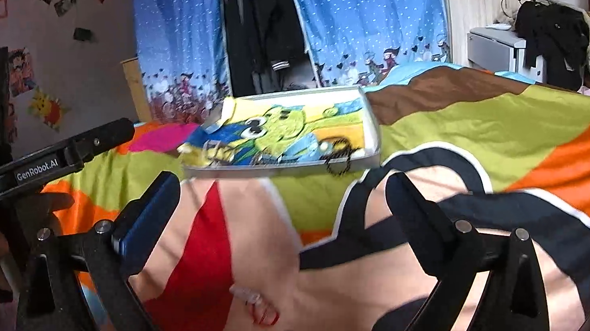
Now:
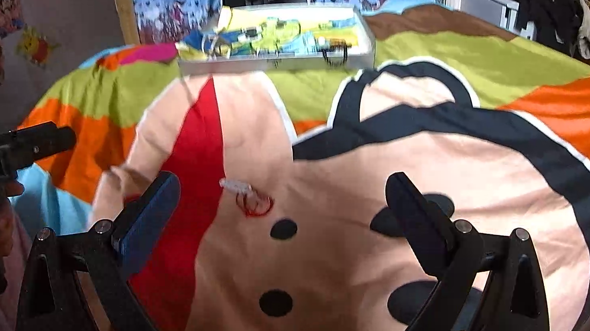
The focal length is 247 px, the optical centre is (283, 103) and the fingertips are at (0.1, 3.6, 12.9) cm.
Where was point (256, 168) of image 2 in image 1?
[263, 277]
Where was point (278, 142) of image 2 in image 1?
[284, 252]
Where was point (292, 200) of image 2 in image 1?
[297, 311]
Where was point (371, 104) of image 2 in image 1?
[377, 208]
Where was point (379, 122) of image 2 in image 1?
[384, 227]
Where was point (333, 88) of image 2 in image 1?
[338, 194]
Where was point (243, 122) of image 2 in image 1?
[249, 229]
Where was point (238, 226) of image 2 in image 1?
out of view
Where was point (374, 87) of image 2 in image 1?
[380, 189]
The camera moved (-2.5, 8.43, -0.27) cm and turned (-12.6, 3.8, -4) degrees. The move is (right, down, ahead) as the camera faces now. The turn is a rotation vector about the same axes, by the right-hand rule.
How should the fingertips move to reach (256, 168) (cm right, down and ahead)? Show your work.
Same point in image 1: (263, 277)
Lens distortion: too large to triangulate
Estimated depth ≈ 33.1 cm
Right of the camera ≈ -3.7 cm
Down from the camera ≈ 9.0 cm
Offset = (right, down, depth) − fingertips = (-3.7, 9.0, 33.1) − (0.1, 3.6, 12.9) = (-3.8, 5.4, 20.2) cm
Would the fingertips close on that exact spot? no
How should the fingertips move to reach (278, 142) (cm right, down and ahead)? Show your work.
Same point in image 1: (284, 252)
Lens distortion: too large to triangulate
Estimated depth ≈ 35.4 cm
Right of the camera = (x − centre x) × depth / focal length = (278 − 283) × 35.4 / 247 = -0.7 cm
Down from the camera = (y − centre y) × depth / focal length = (142 − 103) × 35.4 / 247 = 5.6 cm
Offset = (right, down, depth) − fingertips = (-0.7, 5.6, 35.4) − (0.1, 3.6, 12.9) = (-0.8, 2.0, 22.5) cm
Would the fingertips close on that exact spot? no
